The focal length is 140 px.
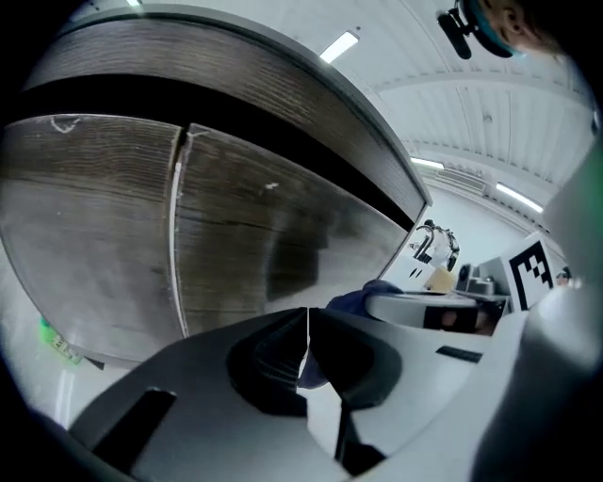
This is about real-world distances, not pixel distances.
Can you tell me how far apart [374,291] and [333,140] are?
0.157 m

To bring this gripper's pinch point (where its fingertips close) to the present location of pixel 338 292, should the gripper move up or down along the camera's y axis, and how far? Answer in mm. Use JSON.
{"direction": "down", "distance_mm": 45}

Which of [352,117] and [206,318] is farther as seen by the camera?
[206,318]

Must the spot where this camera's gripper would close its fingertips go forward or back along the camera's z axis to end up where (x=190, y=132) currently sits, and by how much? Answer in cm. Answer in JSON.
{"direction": "back", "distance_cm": 4.2}

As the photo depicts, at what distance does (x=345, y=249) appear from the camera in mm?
202

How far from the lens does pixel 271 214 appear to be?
12.8 centimetres

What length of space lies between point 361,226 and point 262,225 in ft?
0.436

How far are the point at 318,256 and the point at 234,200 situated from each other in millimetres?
121

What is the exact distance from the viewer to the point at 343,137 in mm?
111

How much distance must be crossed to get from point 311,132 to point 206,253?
0.141 m

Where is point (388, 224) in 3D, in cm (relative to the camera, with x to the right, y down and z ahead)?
(14.2, -2.8, 21.8)

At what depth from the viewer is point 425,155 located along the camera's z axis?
2.538 m

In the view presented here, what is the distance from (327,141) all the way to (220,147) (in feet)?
0.283

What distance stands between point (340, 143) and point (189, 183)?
130 mm

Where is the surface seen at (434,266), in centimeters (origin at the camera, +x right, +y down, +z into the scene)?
(156.2, 30.9, 133.7)

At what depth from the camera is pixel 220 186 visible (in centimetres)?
9.8

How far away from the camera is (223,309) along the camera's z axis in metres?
0.164

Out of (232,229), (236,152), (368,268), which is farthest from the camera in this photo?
(368,268)

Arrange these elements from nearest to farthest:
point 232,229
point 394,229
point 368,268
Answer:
point 232,229 < point 394,229 < point 368,268

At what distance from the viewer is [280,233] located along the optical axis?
5.65 inches

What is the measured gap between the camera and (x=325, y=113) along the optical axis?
0.094 m

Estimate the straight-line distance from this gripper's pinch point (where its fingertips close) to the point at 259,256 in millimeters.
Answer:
76

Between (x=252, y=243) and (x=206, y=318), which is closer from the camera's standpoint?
(x=252, y=243)

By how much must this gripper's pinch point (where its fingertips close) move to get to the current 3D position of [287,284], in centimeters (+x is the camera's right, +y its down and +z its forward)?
(-3.0, 0.6, 7.9)

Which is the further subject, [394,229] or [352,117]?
[394,229]

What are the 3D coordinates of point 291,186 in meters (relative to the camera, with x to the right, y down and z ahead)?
(-0.011, -0.049, 0.122)

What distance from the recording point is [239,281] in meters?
0.152
